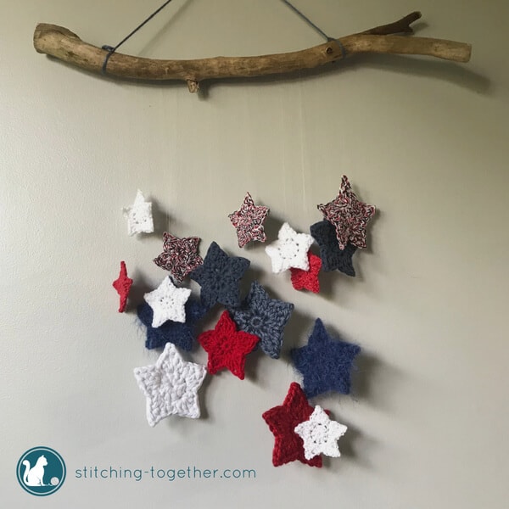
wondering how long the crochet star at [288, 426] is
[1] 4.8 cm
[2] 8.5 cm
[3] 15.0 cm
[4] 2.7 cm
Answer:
2
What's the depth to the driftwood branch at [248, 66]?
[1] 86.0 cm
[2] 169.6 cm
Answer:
1
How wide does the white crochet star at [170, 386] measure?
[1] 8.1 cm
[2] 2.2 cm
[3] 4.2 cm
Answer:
1
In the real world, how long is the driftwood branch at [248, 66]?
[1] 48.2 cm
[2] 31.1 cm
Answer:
1
